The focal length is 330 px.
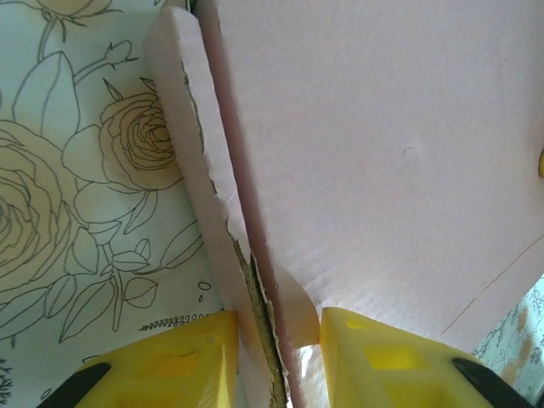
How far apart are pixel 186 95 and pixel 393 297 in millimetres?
112

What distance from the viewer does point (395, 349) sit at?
0.232 ft

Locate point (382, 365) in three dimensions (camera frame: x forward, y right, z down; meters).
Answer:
(0.073, 0.024, 0.036)

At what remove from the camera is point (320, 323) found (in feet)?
0.318

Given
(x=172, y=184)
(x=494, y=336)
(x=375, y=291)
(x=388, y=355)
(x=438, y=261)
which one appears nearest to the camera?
(x=388, y=355)

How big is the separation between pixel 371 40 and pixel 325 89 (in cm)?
3.3

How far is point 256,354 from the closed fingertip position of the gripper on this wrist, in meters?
0.013

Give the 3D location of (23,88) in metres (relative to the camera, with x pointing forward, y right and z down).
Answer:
(0.073, -0.056, -0.026)

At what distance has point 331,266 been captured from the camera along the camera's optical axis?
11.4 cm

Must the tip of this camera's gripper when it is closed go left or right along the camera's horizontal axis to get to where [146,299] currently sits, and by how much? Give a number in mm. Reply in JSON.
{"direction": "left", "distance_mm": 38}

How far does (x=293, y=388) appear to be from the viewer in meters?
0.099

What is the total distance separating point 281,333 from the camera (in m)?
0.095

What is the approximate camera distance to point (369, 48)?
0.406 ft

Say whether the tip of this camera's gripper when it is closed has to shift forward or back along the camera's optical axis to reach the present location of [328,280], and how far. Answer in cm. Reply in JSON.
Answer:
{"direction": "forward", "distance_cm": 2.0}

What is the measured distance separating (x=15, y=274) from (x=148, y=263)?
30 mm

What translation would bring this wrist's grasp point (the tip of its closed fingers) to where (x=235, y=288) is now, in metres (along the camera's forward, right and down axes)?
(-0.002, -0.013, -0.011)

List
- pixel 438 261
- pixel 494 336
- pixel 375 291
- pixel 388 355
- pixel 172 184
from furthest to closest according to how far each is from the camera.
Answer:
pixel 494 336, pixel 438 261, pixel 375 291, pixel 172 184, pixel 388 355

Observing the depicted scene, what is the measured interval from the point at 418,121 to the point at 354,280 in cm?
7.5

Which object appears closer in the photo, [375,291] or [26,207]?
[26,207]

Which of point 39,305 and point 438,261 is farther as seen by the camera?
point 438,261

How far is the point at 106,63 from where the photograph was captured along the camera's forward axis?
0.081 m

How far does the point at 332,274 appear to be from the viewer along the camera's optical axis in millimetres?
115

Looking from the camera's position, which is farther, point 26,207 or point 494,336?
point 494,336

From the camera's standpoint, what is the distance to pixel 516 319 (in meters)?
0.272

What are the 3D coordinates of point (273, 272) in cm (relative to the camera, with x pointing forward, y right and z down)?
(9.6, 0.0, 2.0)

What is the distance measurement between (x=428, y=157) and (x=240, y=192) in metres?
0.099
